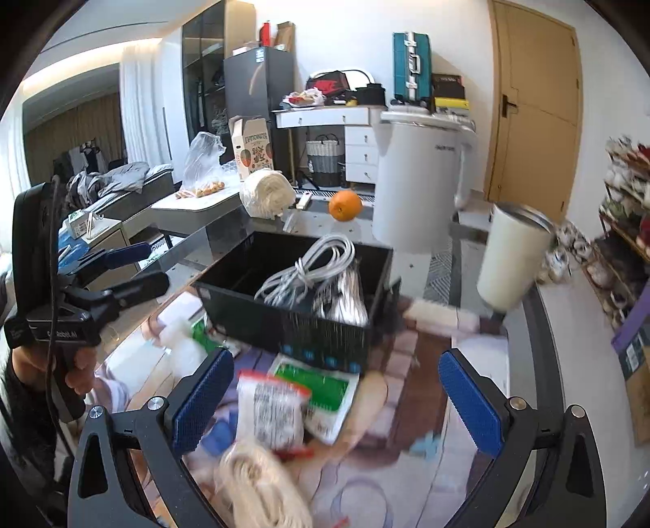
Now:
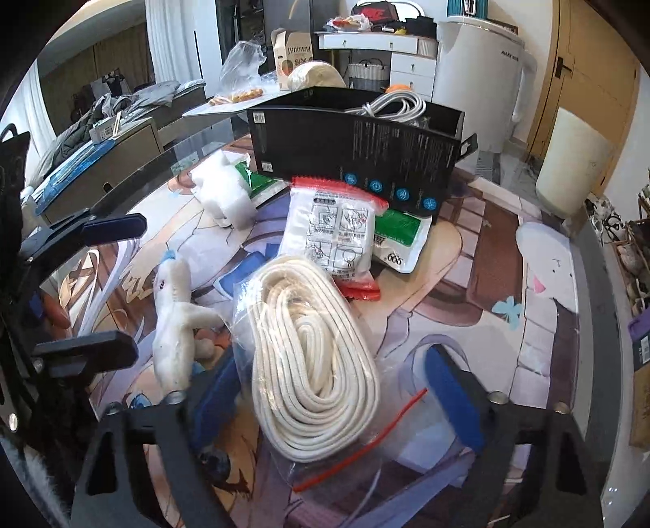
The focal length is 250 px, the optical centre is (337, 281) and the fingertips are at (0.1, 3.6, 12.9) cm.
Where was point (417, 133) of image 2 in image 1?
[332, 324]
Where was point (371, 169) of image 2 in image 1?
[301, 343]
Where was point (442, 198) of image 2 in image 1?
[364, 363]
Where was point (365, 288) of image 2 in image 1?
[301, 452]
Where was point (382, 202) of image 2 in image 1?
[307, 390]
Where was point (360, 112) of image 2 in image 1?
[293, 273]
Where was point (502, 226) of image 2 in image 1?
[431, 359]
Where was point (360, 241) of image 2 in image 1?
[291, 429]
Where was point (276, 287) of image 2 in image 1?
[239, 461]
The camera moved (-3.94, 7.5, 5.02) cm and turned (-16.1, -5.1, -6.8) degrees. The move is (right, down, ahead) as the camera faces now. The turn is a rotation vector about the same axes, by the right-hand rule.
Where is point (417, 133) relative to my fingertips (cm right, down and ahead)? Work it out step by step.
In image 1: (332, 324)
Lens distortion: too large to triangulate
Depth by eye ≈ 13.7 cm
Right of the camera ≈ 5.3 cm
Down from the camera ≈ -9.7 cm
From the fingertips = (right, down, depth) − fingertips = (5.3, -9.7, 13.7) − (0.1, 3.6, 12.9) = (5.2, -13.3, 0.8) cm
Is that point where the fingertips would close? no
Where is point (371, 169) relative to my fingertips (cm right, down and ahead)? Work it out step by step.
In image 1: (301, 343)
Lens distortion: too large to triangulate
Depth by eye ≈ 17.6 cm
Right of the camera ≈ 2.6 cm
Down from the camera ≈ -8.6 cm
From the fingertips = (right, down, depth) − fingertips = (2.6, -8.6, 17.6) − (0.1, 3.6, 12.9) = (2.5, -12.2, 4.7) cm
Is that point where the fingertips would close? no
